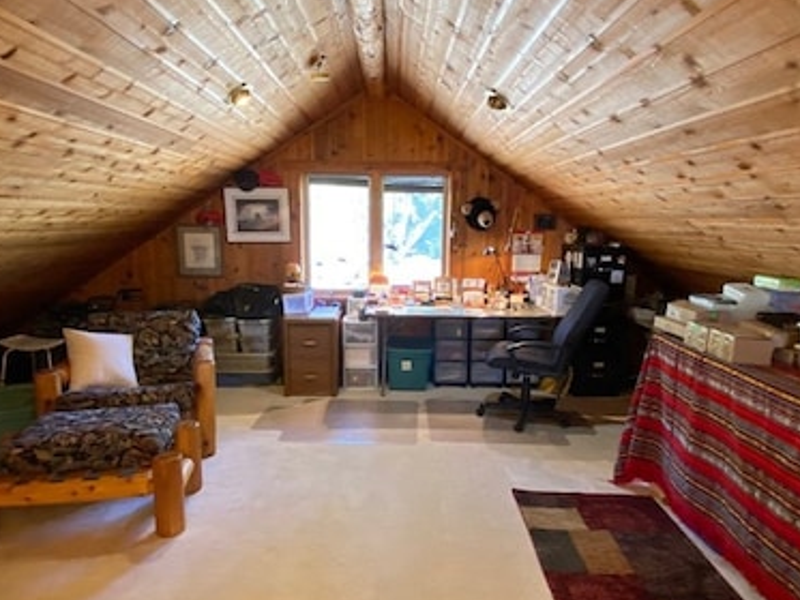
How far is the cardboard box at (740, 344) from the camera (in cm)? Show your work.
Edges: (706, 343), (775, 349)
Real size ≈ 29.9 cm
Size in the image = sqrt((775 - 706)^2 + (349 - 343)^2) = 69 px
Focal length ≈ 560 px
Distance = focal length * real size / size in the image = 560 * 29.9 / 69 = 242.7 cm
